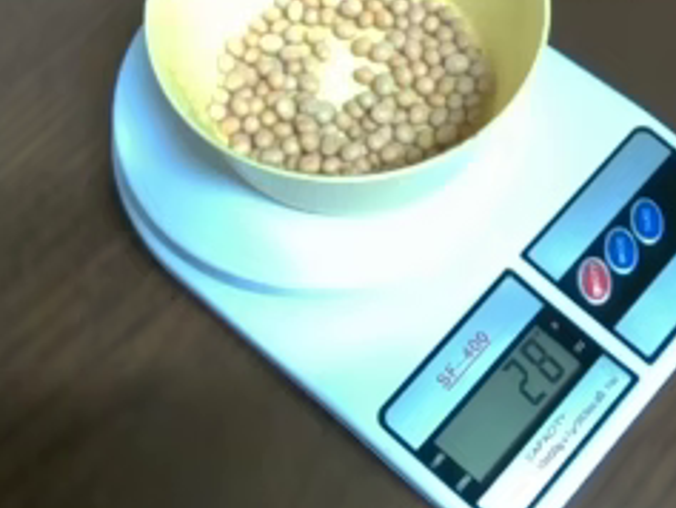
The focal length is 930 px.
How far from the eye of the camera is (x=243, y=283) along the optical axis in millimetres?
300

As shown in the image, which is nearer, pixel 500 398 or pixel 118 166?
pixel 500 398

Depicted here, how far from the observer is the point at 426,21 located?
31.7cm

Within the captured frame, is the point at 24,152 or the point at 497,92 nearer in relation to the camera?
the point at 497,92

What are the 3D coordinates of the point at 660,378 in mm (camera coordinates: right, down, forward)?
(103, 40, 293)

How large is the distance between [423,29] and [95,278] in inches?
5.69

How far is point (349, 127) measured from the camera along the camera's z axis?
30.1 centimetres

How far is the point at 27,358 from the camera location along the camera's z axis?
0.326 metres

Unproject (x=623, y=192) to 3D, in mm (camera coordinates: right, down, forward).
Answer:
(97, -20, 315)

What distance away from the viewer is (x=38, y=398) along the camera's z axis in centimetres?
31.9

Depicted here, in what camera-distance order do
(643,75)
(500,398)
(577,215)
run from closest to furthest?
(500,398) → (577,215) → (643,75)

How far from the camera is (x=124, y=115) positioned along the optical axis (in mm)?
322

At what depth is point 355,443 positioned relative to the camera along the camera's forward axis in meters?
0.304

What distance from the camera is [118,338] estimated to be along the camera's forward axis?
0.327 meters

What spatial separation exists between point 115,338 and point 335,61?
0.122 meters

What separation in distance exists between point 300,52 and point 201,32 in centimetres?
3.3

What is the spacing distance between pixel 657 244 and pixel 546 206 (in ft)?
0.128

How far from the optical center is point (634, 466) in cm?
29.4

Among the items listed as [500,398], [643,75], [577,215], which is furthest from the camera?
[643,75]

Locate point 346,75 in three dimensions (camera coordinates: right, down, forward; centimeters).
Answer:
(0.3, -5.8, 31.0)

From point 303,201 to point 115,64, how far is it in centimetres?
14.1

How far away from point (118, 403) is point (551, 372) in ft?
0.479

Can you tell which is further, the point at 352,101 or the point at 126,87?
the point at 126,87
